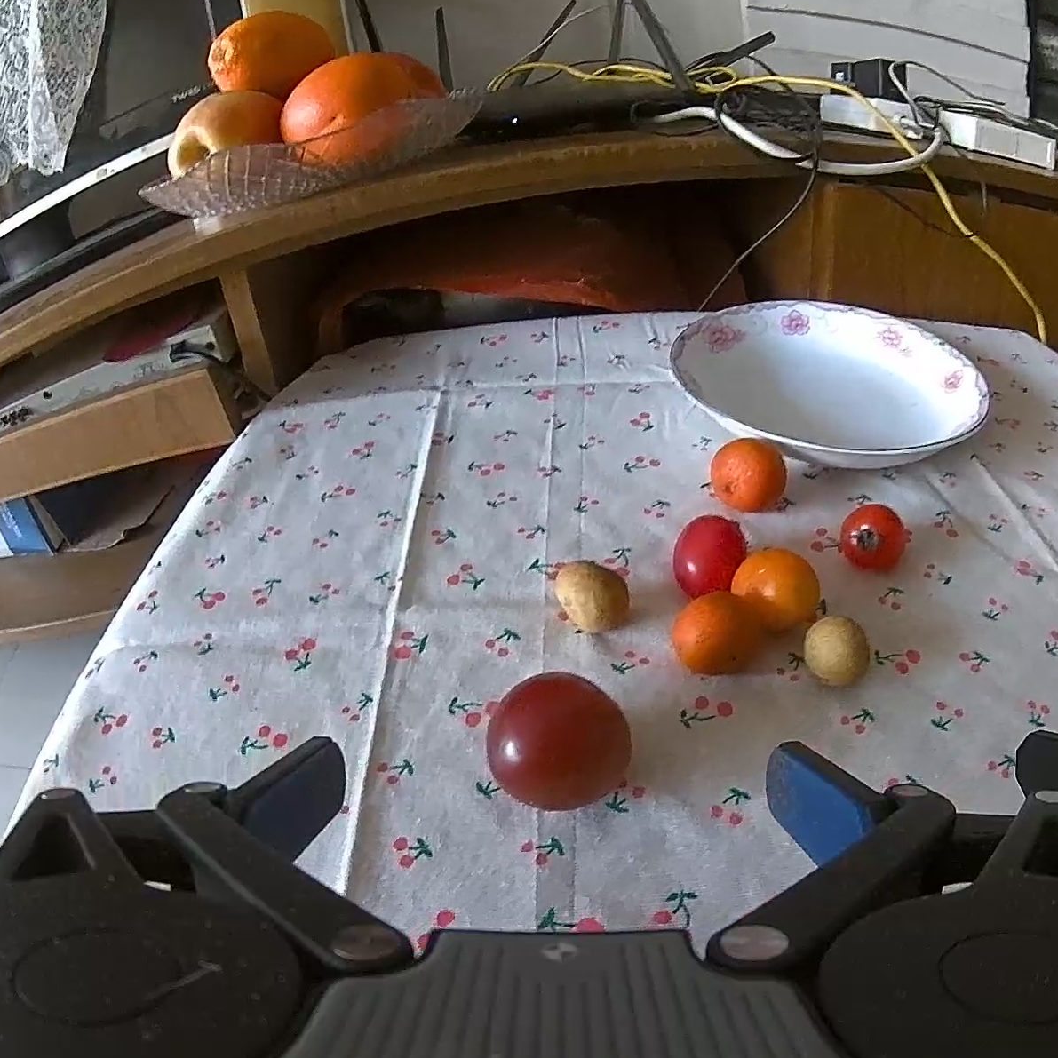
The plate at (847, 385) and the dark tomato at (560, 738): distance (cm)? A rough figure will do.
30 centimeters.

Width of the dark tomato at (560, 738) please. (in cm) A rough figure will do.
4 centimeters.

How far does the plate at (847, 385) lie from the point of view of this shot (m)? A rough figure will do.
0.36 meters.

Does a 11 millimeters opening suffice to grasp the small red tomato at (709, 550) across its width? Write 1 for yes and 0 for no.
0

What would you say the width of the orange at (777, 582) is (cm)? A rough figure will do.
3 centimeters.

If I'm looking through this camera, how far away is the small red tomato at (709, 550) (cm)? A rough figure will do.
25 centimeters.

